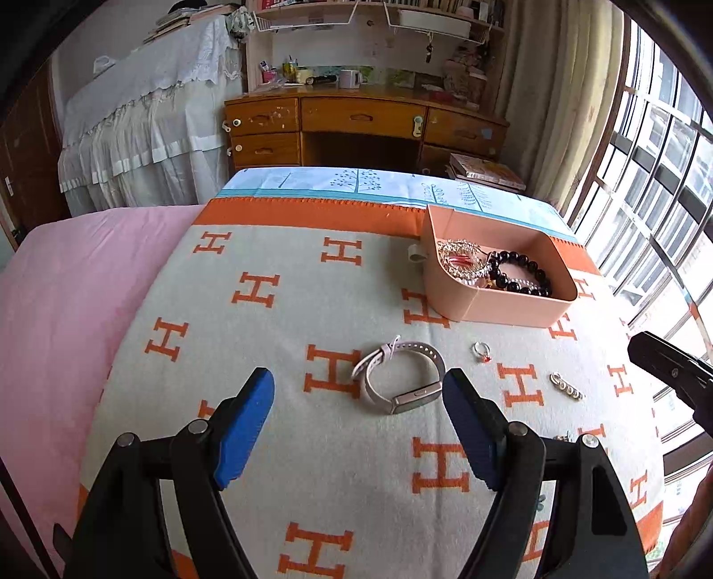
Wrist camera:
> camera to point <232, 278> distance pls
282 millimetres
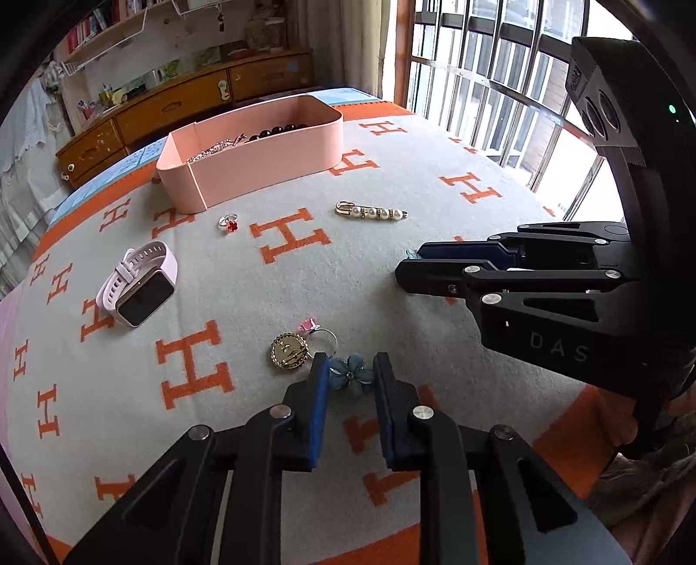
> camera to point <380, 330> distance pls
141 millimetres
